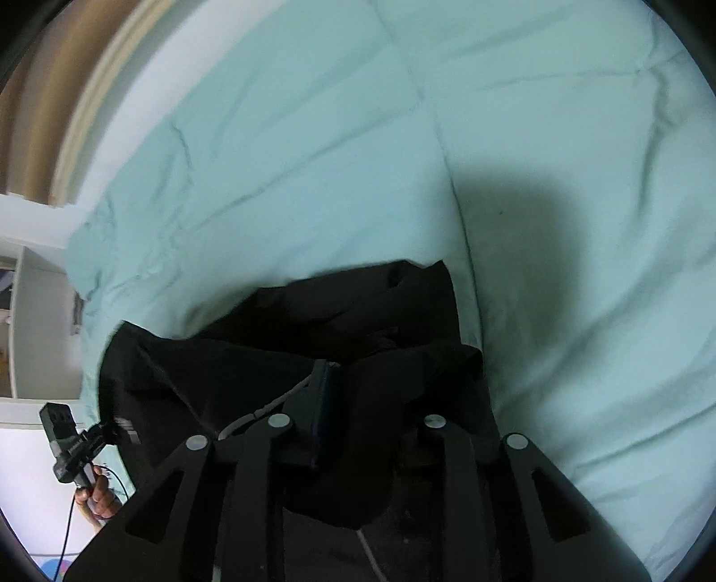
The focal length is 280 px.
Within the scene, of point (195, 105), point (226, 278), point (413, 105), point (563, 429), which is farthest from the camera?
point (195, 105)

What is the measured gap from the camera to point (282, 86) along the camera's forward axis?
0.907 feet

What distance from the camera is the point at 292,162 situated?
264 mm

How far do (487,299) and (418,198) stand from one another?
0.091m

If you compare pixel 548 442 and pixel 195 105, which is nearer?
pixel 548 442

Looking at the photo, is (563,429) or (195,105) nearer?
(563,429)

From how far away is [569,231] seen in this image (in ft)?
0.461

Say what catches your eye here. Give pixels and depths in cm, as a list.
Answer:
- bed cover [537,178]: 15.4 cm

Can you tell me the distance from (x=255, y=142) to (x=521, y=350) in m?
0.365

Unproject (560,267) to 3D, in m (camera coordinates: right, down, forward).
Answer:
(0.133, -0.022, 0.143)

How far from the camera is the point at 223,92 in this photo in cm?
32.6

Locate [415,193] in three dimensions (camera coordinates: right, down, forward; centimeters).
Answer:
(4.5, -8.2, 19.8)

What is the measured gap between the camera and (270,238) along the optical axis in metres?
0.259

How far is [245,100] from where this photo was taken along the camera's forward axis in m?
0.306

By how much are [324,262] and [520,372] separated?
0.169m

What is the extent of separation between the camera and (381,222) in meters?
0.205

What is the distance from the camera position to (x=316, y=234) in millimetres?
232

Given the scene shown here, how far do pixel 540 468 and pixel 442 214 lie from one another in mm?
172
